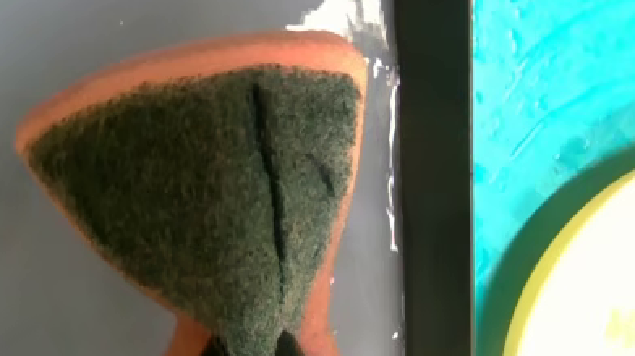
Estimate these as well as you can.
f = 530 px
Prompt: Give me the range from the camera to the spot at (460, 201).
Response: 16.0 centimetres from the camera.

Prompt: I want to know how far the spot at (582, 340) is from the spot at (480, 156).
Response: Roughly 8.0 centimetres in a straight line.

Prompt: Need depth of the spot at (559, 237) from the camera.
Response: Approximately 20.5 centimetres.

Prompt: how about the spot at (506, 292), is it farther than 9 centimetres from the camera
True or false?
Response: true

